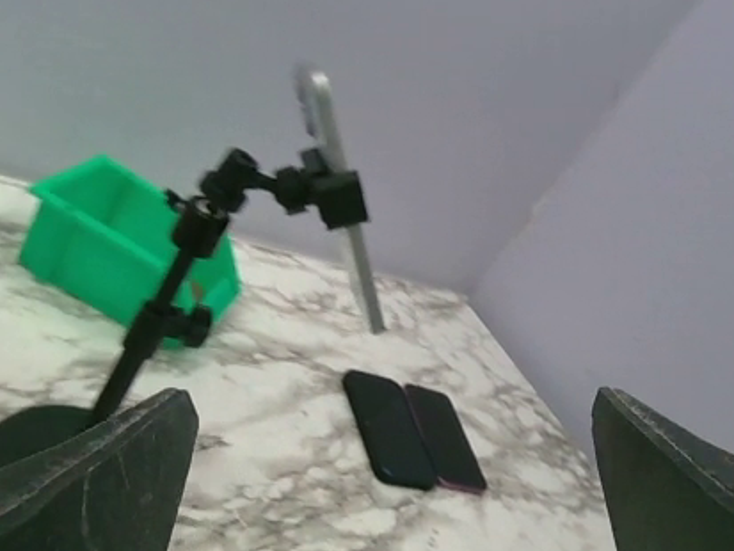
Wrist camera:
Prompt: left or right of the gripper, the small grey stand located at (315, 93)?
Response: left

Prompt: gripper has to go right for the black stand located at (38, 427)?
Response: no

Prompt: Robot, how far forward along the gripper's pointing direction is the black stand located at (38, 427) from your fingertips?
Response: 15.7 cm

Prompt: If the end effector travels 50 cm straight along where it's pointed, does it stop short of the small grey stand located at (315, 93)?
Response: no

